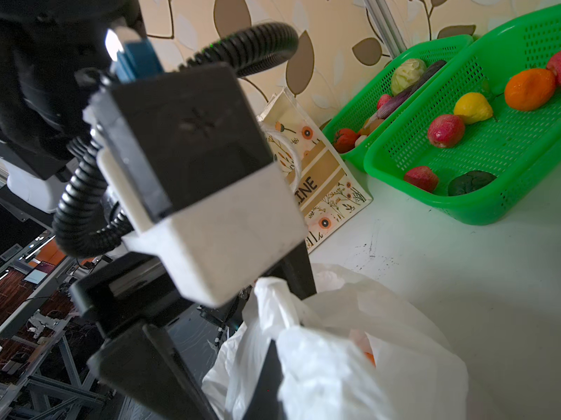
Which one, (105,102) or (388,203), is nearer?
(105,102)

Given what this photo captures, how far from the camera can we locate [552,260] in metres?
0.26

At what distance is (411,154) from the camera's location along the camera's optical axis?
48.9cm

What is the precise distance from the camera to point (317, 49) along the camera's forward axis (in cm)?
66.2

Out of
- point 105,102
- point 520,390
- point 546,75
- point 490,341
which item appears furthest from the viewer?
point 546,75

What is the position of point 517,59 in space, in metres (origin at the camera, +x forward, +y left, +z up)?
(0.420, -0.449, 0.268)

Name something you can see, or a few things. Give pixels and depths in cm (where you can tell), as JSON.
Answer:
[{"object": "bag", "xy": [399, 345]}, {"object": "pear", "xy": [472, 107], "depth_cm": 42.1}, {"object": "basket", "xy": [490, 214], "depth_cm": 31.2}]

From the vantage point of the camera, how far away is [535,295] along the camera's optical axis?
254 millimetres

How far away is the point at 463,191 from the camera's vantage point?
1.032 ft

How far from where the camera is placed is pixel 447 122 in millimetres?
424

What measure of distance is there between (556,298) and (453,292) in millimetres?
94

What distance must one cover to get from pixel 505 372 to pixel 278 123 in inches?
18.46

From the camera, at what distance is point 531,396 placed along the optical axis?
0.712 ft

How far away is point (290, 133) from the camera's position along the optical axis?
1.619ft

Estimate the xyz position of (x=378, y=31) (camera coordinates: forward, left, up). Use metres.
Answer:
(0.673, -0.292, 0.496)

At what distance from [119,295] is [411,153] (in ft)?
1.76

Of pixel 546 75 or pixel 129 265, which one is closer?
pixel 129 265

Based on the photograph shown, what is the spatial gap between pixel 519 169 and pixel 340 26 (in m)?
0.61
